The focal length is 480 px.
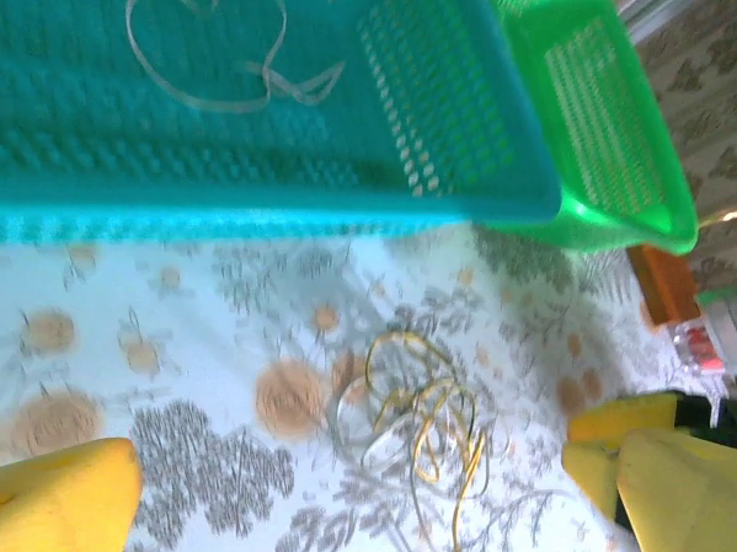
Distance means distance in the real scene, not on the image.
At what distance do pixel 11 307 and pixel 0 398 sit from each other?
0.122 ft

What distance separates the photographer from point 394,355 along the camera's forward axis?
12.05 inches

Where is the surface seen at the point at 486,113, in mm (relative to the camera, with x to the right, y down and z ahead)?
(77, -106, 314)

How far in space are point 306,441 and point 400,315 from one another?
0.354 ft

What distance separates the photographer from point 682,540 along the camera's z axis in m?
0.075

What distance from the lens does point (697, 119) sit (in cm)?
67.2

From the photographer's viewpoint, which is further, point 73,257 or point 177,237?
point 177,237

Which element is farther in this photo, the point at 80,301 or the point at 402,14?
the point at 402,14

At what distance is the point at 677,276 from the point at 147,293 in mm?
608

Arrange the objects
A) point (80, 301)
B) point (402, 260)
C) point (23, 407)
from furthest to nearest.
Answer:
point (402, 260) → point (80, 301) → point (23, 407)

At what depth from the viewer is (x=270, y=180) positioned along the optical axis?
294 millimetres

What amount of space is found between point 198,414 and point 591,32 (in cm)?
58.8

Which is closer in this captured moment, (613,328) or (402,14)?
(402,14)

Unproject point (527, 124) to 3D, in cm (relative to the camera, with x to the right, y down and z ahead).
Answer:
(9.9, -9.4, 29.9)

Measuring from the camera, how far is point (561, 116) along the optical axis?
56.1cm

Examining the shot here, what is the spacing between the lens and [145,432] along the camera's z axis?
0.209 metres

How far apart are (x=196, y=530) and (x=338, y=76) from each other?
0.311m

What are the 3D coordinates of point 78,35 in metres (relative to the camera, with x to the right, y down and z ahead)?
(-0.154, -0.128, 0.254)

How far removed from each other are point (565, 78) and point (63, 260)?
0.559 m

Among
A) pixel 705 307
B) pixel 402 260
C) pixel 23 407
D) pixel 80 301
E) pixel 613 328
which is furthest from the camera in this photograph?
pixel 613 328

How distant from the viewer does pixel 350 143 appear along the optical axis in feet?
1.142

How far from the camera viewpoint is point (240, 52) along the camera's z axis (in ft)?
1.038

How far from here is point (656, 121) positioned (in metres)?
0.492
